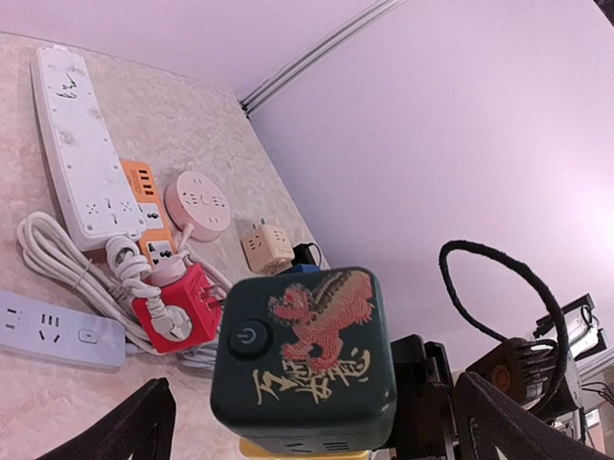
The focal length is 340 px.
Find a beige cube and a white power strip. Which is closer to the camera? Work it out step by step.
Beige cube: at (267, 248), depth ≈ 50.3 cm
White power strip: at (99, 205), depth ≈ 28.3 cm
Comparison: 28.3 < 50.3
Closer to the camera: white power strip
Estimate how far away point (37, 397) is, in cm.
19.0
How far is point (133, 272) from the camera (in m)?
0.258
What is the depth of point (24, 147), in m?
0.274
